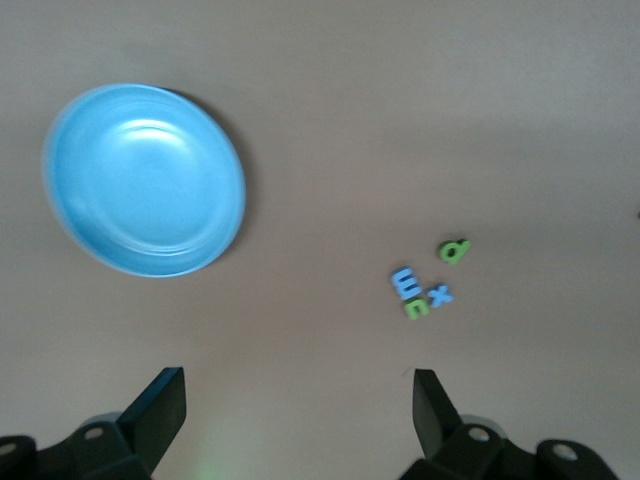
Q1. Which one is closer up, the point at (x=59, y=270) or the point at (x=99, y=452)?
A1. the point at (x=99, y=452)

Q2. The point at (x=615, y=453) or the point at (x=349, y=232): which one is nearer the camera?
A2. the point at (x=349, y=232)

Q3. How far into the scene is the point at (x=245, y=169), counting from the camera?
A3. 0.415m

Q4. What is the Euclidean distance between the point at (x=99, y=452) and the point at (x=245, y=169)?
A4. 0.346m

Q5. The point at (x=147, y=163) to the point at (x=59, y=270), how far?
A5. 0.178m

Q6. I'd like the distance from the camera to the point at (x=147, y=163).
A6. 0.408m

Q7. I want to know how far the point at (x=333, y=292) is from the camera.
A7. 0.467m

